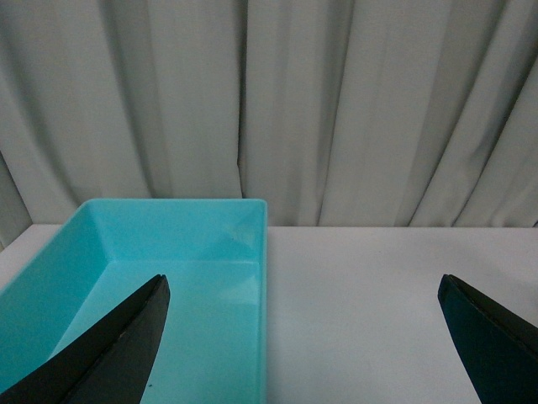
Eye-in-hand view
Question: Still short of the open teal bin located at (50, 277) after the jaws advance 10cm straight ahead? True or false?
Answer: true

